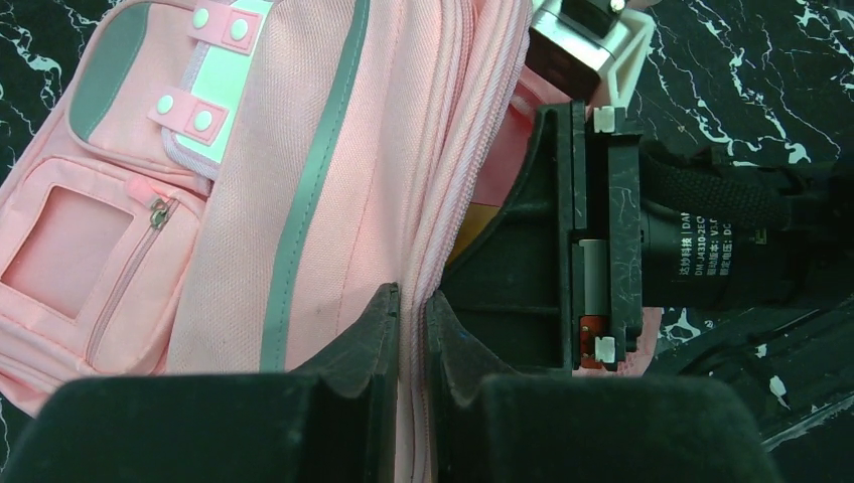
**Question:** How wide is the pink strap @ <182, 113> from the gripper's point of view? No need to be exact.
**Answer:** 26 mm

**Question:** The bag @ <241, 181> and the pink strap @ <182, 113>: which of them is farther from the lens?
[A] the pink strap
[B] the bag
**Answer:** A

